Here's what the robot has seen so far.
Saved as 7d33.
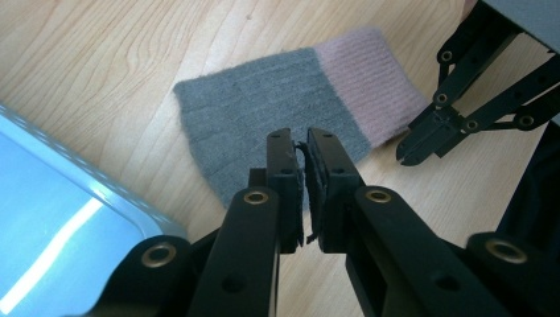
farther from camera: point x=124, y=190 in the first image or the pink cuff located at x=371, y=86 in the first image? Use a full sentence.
As for point x=124, y=190 in the first image and the pink cuff located at x=371, y=86 in the first image, the farther away is the pink cuff located at x=371, y=86 in the first image.
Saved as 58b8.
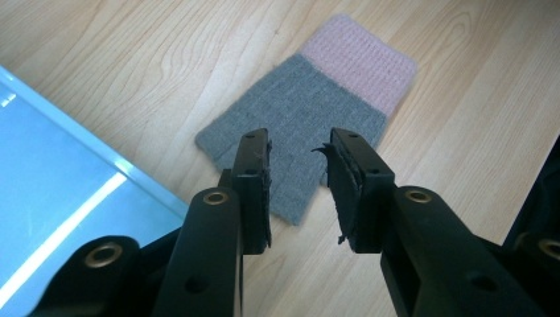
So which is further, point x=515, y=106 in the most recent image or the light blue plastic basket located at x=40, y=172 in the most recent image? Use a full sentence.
Between point x=515, y=106 in the most recent image and the light blue plastic basket located at x=40, y=172 in the most recent image, the one lying at greater depth is point x=515, y=106 in the most recent image.
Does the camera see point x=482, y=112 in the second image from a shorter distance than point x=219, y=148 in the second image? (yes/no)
no
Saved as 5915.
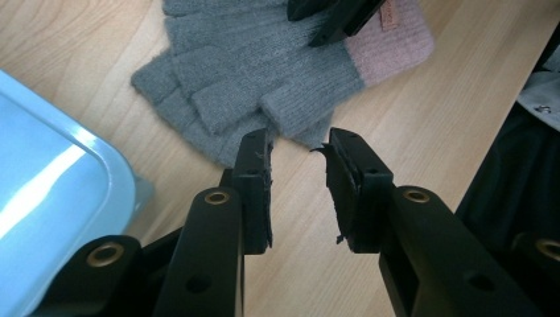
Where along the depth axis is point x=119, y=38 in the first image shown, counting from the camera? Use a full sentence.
The z-distance from the camera to point x=119, y=38 in the first image shown is 20.5 cm.
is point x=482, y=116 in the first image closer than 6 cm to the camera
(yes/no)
no
